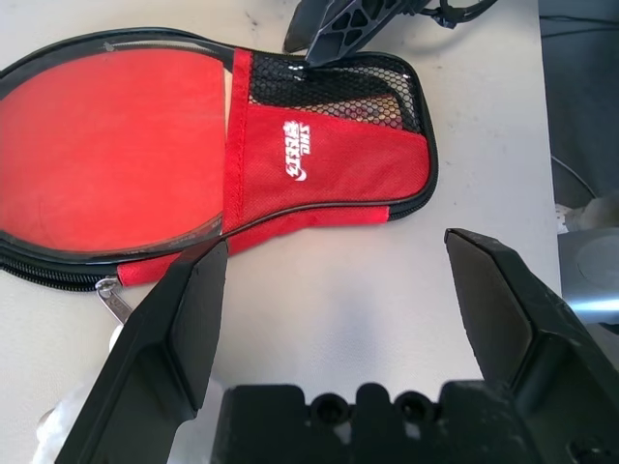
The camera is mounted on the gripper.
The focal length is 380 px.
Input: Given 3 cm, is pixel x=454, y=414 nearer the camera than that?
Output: no
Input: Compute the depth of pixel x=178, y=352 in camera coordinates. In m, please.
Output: 0.080 m
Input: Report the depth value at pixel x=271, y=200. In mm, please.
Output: 210 mm
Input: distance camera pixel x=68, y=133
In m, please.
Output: 0.219 m
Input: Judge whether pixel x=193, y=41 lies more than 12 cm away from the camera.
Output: yes
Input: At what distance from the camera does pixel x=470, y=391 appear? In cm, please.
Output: 6.5 cm
